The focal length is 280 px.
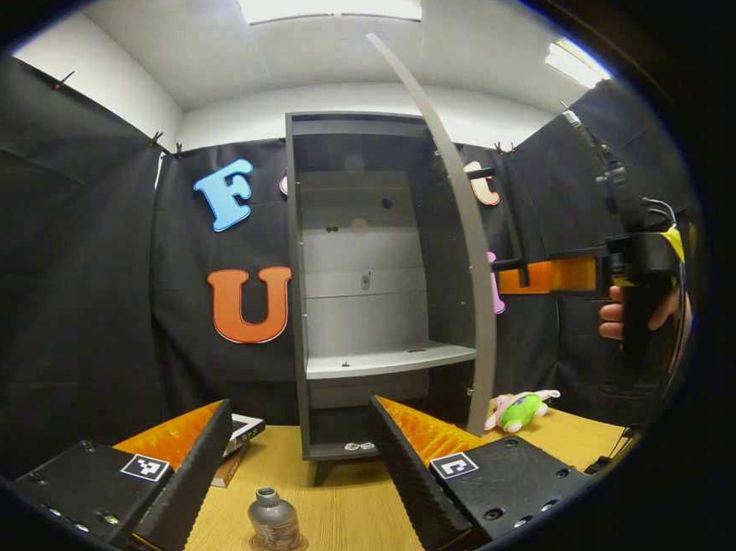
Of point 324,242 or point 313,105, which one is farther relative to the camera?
point 313,105

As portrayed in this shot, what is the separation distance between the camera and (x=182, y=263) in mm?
829

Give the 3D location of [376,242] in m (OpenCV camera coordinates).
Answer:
(0.026, -0.105, 0.763)

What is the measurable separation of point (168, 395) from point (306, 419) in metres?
0.748

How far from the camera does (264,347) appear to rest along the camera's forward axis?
31.80 inches

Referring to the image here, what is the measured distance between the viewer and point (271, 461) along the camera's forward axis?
521 mm

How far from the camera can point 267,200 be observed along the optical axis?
966 mm

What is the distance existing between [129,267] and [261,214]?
0.559 meters

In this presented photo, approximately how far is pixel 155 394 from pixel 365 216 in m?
1.033

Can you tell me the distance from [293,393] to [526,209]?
1.323 metres

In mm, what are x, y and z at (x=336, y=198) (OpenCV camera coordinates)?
(-85, -260, 773)

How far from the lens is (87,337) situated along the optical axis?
1.540ft

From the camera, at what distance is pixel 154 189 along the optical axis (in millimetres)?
830

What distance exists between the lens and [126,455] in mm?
47

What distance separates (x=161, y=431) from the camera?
0.255 ft

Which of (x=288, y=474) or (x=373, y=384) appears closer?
(x=288, y=474)

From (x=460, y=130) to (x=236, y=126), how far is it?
1.546 meters

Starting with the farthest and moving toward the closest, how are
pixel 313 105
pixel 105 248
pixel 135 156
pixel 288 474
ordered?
1. pixel 313 105
2. pixel 135 156
3. pixel 105 248
4. pixel 288 474

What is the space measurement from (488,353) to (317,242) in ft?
1.758

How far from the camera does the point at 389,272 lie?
75.0 cm

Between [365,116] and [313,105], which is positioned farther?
[313,105]

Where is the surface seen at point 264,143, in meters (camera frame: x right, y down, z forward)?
(-0.438, -0.708, 1.050)

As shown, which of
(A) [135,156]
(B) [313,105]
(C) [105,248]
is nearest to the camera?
(C) [105,248]
